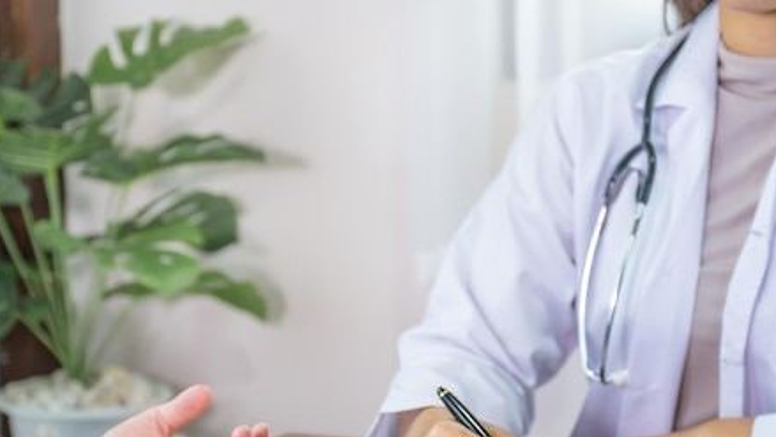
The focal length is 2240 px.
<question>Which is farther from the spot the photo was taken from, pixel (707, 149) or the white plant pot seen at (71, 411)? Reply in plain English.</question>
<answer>Ranking pixel (707, 149) and the white plant pot seen at (71, 411) by depth, the farther comes out as the white plant pot seen at (71, 411).</answer>
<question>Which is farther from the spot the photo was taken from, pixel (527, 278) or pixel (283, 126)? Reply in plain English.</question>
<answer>Ranking pixel (527, 278) and pixel (283, 126) by depth, the farther comes out as pixel (283, 126).</answer>
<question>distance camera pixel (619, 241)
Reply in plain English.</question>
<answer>Pixel (619, 241) sits 2.00 m from the camera.</answer>
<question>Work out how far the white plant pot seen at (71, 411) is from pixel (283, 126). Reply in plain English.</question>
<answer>The actual distance between the white plant pot seen at (71, 411) and pixel (283, 126) is close to 0.51 m.</answer>
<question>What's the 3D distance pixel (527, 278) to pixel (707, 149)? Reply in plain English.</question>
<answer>The estimated distance from pixel (707, 149) to pixel (527, 278) is 0.20 m.</answer>
